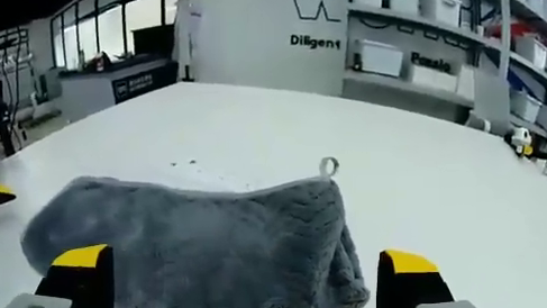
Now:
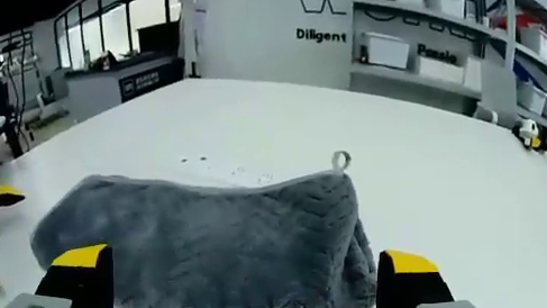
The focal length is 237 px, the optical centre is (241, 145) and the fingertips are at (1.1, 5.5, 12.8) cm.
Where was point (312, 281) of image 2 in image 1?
[297, 286]
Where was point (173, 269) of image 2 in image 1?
[159, 270]
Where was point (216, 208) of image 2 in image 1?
[203, 212]
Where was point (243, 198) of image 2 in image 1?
[230, 202]
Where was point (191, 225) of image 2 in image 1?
[178, 228]
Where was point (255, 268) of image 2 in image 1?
[238, 271]
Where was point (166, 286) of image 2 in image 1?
[152, 287]
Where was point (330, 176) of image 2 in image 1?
[317, 183]
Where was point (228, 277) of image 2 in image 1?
[212, 280]
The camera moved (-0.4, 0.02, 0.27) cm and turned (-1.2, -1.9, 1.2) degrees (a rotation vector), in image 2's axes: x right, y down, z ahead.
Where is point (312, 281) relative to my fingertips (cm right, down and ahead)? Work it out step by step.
In image 1: (297, 286)
Lens distortion: too large to triangulate
Depth ≈ 15.3 cm
Right of the camera ≈ 5.4 cm
Down from the camera ≈ 10.4 cm
From the fingertips = (right, down, depth) − fingertips = (5.4, 10.4, 15.3) − (1.1, 5.5, 12.8) = (4.3, 4.9, 2.5) cm
Between the fingers? no
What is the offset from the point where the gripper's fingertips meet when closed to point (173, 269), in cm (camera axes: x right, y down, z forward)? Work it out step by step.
In image 1: (159, 270)
Lens distortion: too large to triangulate
Depth ≈ 18.5 cm
Right of the camera ≈ -6.1 cm
Down from the camera ≈ 11.1 cm
From the fingertips = (right, down, depth) − fingertips = (-6.1, 11.1, 18.5) − (1.1, 5.5, 12.8) = (-7.2, 5.6, 5.7) cm
Between the fingers? no
